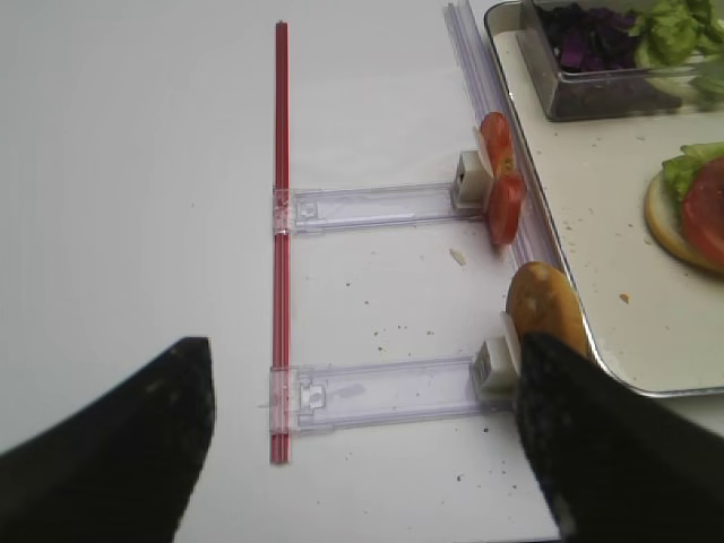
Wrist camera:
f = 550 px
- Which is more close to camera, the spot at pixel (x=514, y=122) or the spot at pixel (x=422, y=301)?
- the spot at pixel (x=422, y=301)
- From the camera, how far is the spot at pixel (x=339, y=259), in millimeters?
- about 385 mm
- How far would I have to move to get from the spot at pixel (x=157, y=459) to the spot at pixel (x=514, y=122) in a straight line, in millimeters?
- about 391 mm
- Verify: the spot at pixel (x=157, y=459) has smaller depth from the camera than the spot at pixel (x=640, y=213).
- yes
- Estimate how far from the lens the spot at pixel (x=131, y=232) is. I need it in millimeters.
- about 400 mm
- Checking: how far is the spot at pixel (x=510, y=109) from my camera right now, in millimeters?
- about 436 mm
